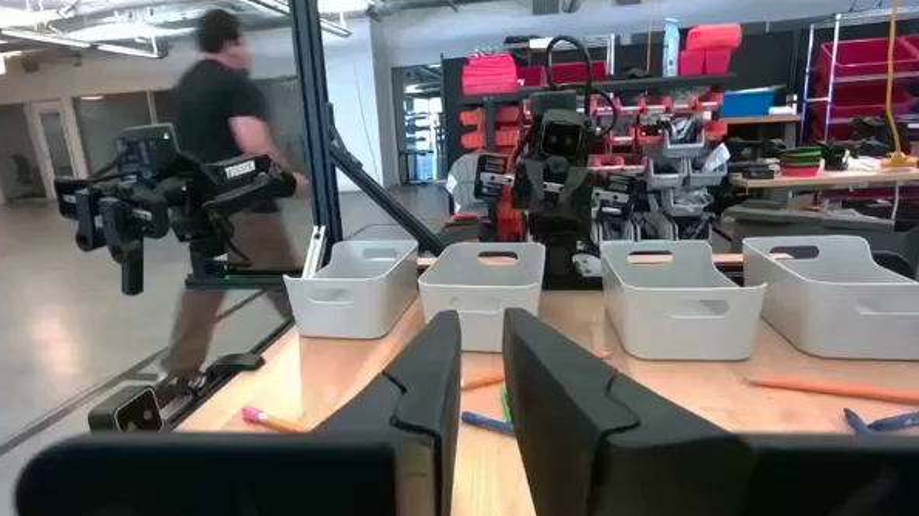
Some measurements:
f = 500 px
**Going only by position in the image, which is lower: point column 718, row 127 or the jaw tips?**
the jaw tips

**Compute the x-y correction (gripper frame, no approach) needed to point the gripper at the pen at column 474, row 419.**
right: 2.8cm, down: 23.9cm

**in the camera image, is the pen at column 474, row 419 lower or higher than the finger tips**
lower

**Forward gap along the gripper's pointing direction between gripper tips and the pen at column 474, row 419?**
~25.7cm

